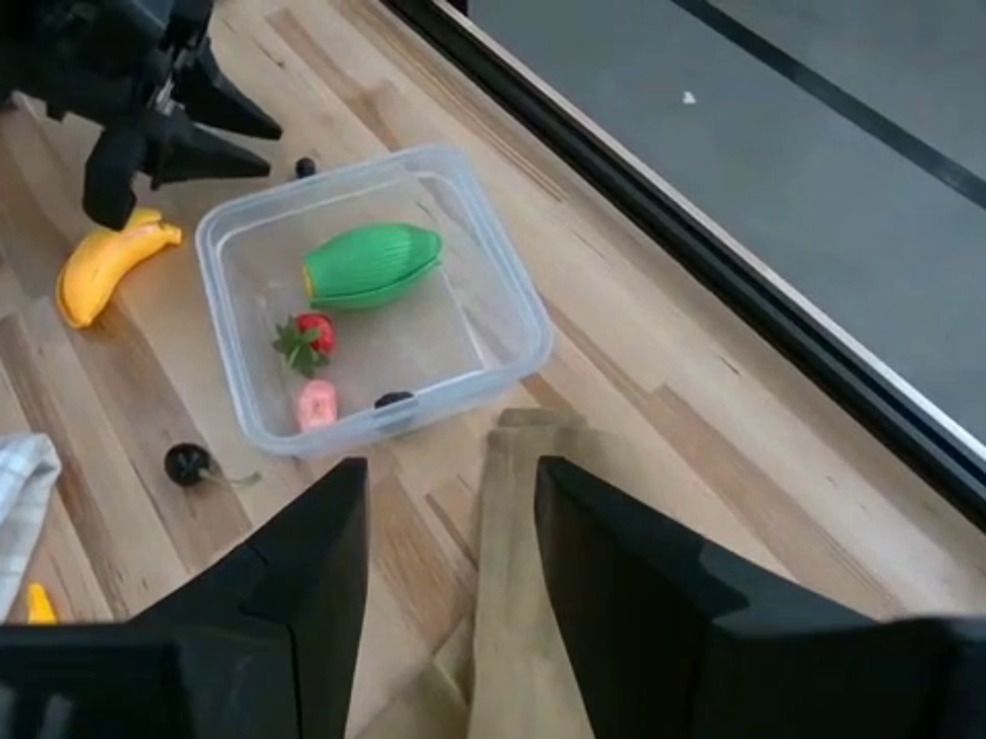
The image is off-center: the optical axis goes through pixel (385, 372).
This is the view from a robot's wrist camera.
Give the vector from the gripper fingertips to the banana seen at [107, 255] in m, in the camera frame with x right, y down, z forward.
[-0.203, -0.095, 0.332]

